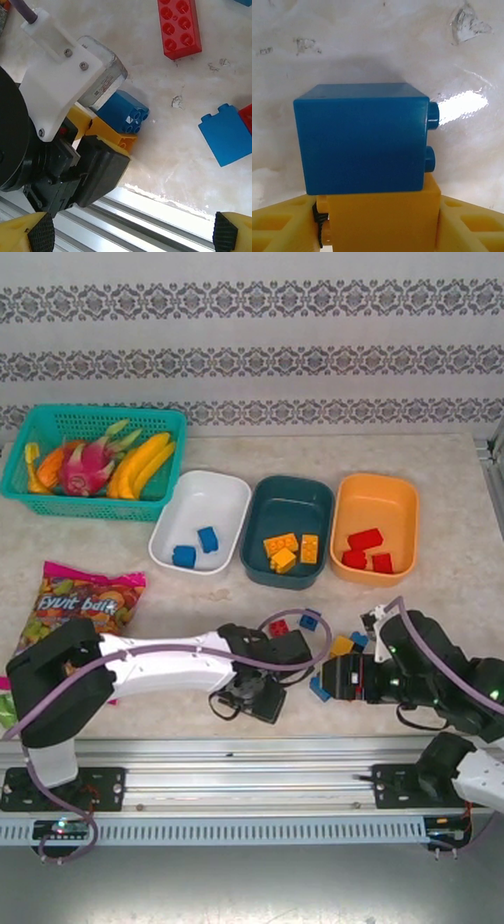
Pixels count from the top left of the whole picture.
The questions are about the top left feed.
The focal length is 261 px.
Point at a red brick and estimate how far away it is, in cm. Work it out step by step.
Pixel: (179, 19)
Edge pixels: (161, 23), (197, 18)
Apparent span = sqrt((197 - 161)^2 + (23 - 18)^2) = 36 px
Actual span: about 3.4 cm
Depth = focal length * actual span / apparent span = 261 * 3.4 / 36 = 24.6 cm
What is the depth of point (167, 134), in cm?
26.1
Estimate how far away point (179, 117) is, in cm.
25.5
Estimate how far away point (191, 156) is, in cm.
24.7
